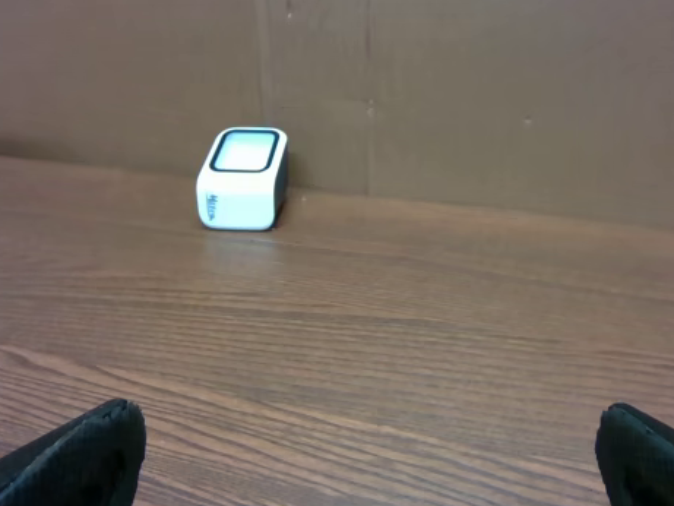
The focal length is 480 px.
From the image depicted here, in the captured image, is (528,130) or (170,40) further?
(170,40)

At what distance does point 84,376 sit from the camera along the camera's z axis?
0.362 m

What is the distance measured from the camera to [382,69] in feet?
1.854

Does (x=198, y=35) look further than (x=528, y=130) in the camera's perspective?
Yes

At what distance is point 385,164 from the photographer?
0.622 metres

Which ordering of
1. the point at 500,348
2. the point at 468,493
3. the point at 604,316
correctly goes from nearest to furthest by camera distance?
the point at 468,493 < the point at 500,348 < the point at 604,316

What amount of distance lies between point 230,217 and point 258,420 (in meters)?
0.287

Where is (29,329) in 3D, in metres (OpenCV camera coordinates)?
(-0.255, 0.064, 0.413)

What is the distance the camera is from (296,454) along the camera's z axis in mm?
296

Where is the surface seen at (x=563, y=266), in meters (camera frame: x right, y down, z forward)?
(0.234, 0.014, 0.473)

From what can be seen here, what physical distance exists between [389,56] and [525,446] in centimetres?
44.6

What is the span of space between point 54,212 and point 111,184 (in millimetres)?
100

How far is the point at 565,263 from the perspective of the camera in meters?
0.479

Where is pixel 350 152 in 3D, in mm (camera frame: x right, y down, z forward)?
(19, -133, 631)

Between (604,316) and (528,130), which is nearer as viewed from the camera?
(604,316)

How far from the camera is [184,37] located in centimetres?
63.3

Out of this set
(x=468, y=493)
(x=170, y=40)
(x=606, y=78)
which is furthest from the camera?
(x=170, y=40)

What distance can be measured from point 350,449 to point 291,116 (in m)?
0.459

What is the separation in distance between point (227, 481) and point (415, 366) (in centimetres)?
15.3

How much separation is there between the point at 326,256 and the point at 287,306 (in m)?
0.093

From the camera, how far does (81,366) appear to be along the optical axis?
372 millimetres

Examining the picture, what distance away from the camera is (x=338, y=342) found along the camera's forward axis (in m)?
0.383

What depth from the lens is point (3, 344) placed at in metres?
0.398
